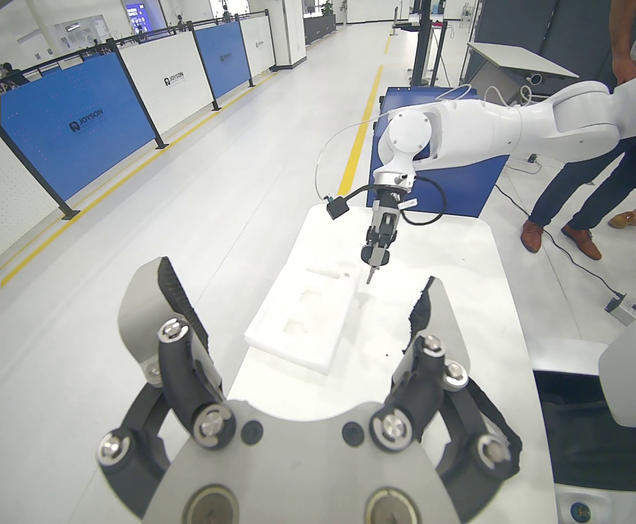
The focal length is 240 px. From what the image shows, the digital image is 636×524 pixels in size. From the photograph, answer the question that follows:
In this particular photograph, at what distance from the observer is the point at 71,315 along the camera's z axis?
140.7 cm

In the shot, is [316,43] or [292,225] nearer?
[292,225]

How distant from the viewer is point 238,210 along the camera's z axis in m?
1.954

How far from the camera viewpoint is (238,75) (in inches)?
167.69

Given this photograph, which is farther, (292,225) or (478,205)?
(292,225)

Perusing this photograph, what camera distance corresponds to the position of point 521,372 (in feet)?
1.495

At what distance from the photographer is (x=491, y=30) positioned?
256.6 centimetres

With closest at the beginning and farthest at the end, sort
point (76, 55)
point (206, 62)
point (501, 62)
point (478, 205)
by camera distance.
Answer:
point (478, 205), point (501, 62), point (76, 55), point (206, 62)

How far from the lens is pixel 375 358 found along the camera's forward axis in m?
0.509

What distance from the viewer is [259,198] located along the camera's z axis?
2.039 metres

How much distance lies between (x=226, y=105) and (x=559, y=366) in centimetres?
501.8

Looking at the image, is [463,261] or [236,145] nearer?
[463,261]

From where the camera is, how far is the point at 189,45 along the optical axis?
3.140m

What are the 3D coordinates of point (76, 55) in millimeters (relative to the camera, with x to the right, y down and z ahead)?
(-2177, -2012, 1969)

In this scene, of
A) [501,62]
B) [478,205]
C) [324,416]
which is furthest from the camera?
[501,62]

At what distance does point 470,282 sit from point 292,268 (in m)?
0.475

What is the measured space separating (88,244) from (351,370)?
2.363 metres

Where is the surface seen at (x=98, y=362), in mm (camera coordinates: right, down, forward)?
(-1079, 506, 1182)

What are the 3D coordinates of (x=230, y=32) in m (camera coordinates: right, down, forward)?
(-1.260, -4.002, 3.804)

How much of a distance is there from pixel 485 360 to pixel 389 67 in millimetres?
6010

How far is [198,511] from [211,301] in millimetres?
1443

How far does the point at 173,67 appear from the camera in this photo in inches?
117.88

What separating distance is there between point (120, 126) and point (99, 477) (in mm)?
3186
